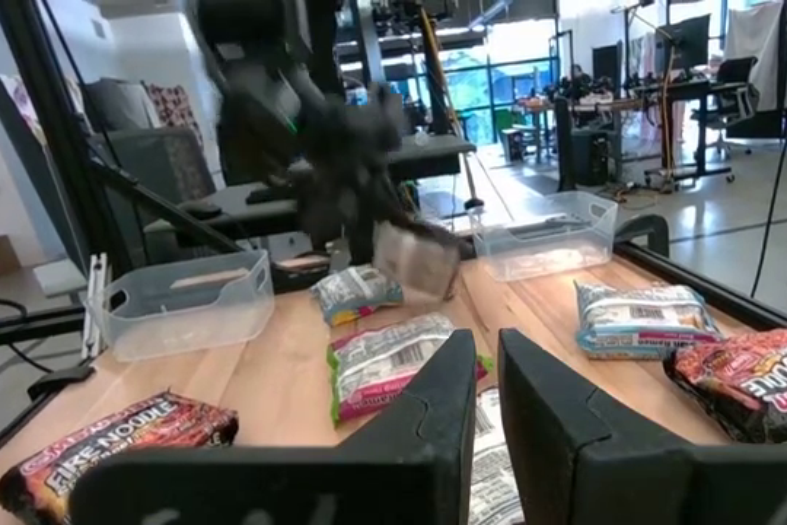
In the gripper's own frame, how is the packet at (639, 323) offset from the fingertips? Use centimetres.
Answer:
16.6 centimetres to the right, then 14.5 centimetres down, then 29.2 centimetres forward
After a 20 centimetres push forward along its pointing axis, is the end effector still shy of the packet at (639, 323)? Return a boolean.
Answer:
True
